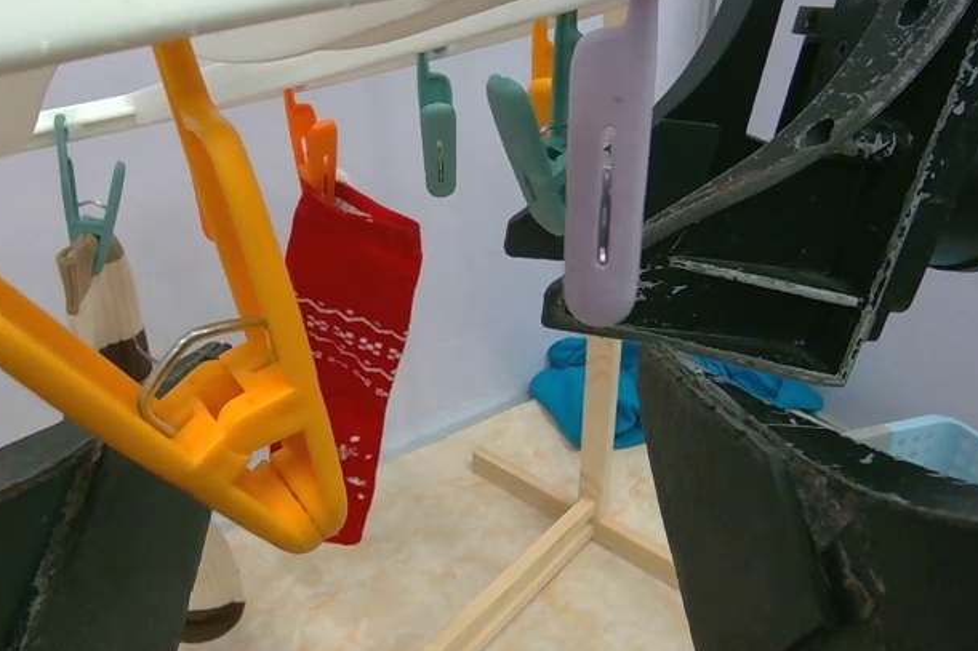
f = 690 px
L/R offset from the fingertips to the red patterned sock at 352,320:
1.8 inches to the left.
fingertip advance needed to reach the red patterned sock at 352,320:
5.5 inches.
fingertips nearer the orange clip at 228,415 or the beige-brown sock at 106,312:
The orange clip.
